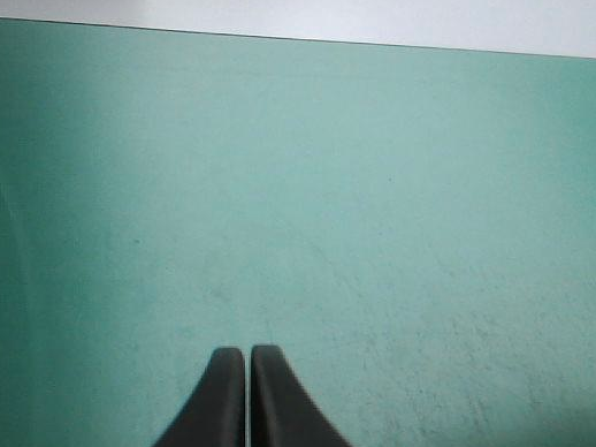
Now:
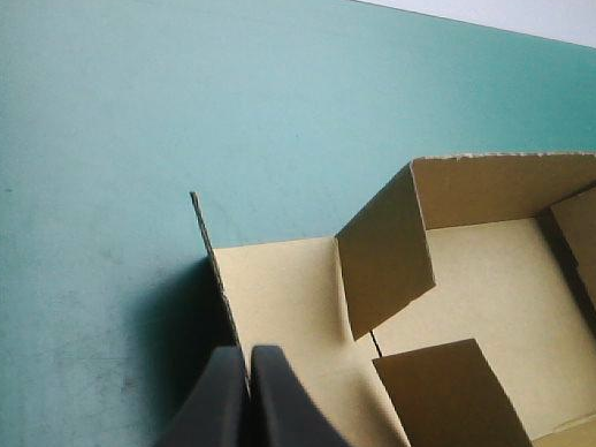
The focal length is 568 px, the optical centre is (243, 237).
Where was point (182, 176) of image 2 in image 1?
[283, 223]
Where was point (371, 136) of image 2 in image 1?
[465, 175]
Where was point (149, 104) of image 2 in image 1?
[251, 160]
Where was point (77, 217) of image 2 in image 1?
[192, 262]
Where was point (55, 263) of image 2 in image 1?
[175, 302]
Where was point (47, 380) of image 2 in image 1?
[171, 404]
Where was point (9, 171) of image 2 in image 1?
[137, 225]
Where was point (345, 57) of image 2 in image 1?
[435, 102]
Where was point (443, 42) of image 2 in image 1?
[538, 78]
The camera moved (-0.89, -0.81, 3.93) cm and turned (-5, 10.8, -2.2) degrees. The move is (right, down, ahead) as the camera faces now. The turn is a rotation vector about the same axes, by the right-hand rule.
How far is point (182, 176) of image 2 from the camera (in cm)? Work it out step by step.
Match in image 1: (283, 223)
Lens distortion: small
Corrected for the turn = (283, 223) rotated by (5, -10.8, 2.2) degrees = (177, 172)
Shift in x = 177 − 182 = -5 px, too small to triangulate
Depth by eye ≈ 42.3 cm
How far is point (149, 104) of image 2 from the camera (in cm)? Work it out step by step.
Match in image 1: (251, 160)
Lens distortion: small
Corrected for the turn = (251, 160) rotated by (5, -10.8, 2.2) degrees = (146, 105)
Shift in x = 146 − 149 = -3 px, too small to triangulate
Depth by eye ≈ 44.3 cm
